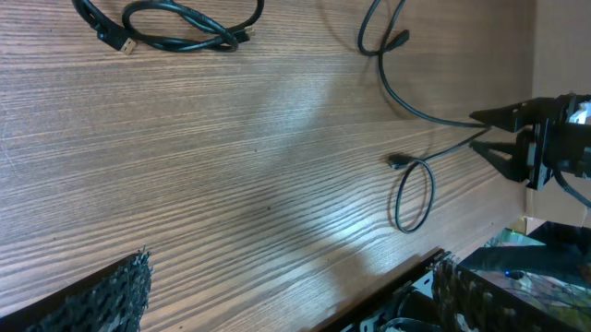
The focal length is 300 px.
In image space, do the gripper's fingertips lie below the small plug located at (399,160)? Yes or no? Yes.
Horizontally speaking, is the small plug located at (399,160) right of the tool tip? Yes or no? yes
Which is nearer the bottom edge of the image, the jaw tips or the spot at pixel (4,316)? The spot at pixel (4,316).
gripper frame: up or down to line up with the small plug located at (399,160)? Down.
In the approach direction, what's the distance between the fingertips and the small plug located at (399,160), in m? 0.340 m forward.
